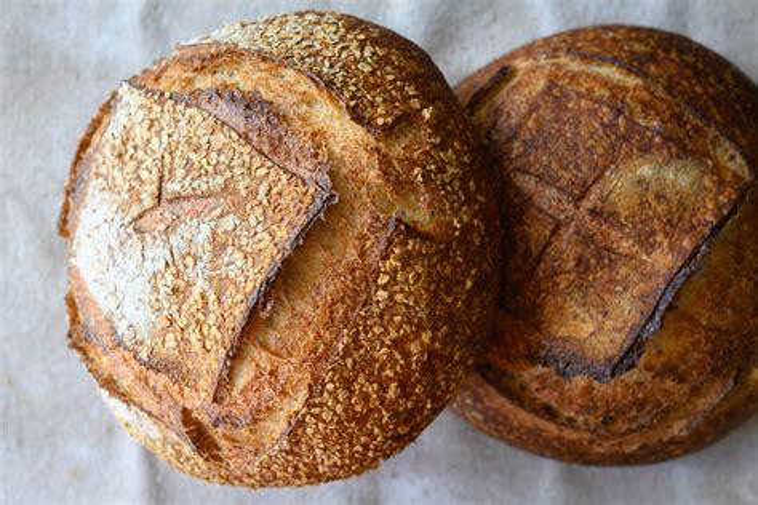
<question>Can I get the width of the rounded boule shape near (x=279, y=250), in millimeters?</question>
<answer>about 225 mm</answer>
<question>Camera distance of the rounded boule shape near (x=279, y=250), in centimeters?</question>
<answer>about 65.5 cm</answer>
